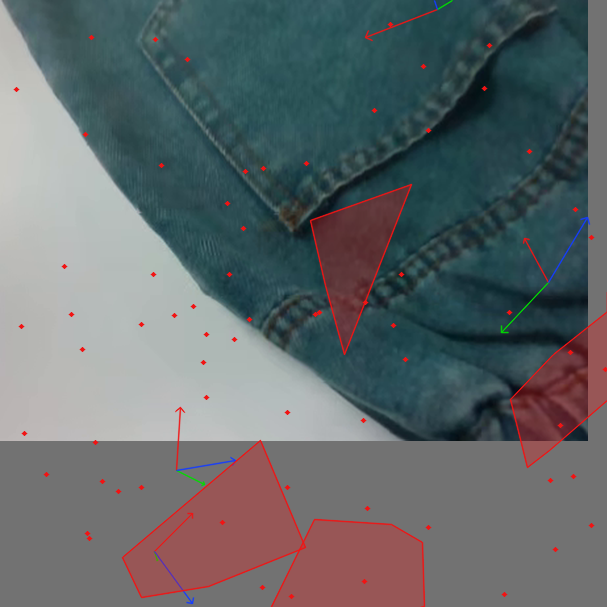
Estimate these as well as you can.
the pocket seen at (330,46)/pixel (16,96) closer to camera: pocket seen at (330,46)
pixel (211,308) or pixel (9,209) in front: pixel (211,308)
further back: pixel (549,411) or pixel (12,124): pixel (12,124)
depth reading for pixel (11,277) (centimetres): 29
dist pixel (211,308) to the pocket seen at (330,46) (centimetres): 10
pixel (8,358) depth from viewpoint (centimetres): 27
